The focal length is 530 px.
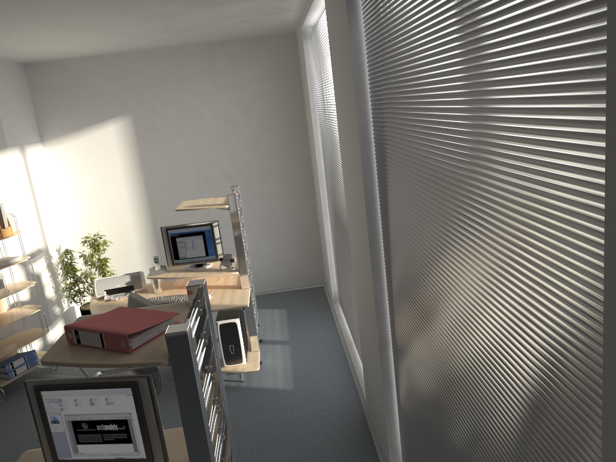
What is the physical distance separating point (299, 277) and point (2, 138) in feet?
11.5

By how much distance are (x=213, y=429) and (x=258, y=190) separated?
4381 mm

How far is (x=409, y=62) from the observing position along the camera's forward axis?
72.0 inches

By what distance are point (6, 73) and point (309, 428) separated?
181 inches

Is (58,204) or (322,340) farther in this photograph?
(58,204)

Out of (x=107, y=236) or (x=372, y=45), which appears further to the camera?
(x=107, y=236)

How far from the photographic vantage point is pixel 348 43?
2.63 meters

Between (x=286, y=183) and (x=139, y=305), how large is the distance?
3.00 m

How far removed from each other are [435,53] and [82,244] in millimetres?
5669

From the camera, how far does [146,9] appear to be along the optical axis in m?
3.78

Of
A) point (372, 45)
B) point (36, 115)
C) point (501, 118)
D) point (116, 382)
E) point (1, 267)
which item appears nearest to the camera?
point (501, 118)

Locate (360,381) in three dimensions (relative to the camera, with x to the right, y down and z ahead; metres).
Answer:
(0.41, 1.18, 4.21)

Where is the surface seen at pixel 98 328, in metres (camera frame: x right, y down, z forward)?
(-0.74, 0.34, 1.89)

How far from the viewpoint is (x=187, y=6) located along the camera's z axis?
3848mm

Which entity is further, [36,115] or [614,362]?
[36,115]

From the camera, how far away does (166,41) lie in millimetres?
5455

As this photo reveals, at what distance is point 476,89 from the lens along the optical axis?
1.30 metres

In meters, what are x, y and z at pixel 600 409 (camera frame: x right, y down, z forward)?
(0.51, 0.31, 0.94)

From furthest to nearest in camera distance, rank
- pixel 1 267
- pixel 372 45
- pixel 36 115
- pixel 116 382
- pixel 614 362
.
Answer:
1. pixel 36 115
2. pixel 1 267
3. pixel 372 45
4. pixel 116 382
5. pixel 614 362

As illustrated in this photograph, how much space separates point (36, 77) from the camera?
585cm

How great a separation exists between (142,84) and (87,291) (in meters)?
2.54

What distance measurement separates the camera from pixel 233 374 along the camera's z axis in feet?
14.7

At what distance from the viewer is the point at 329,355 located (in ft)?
15.8
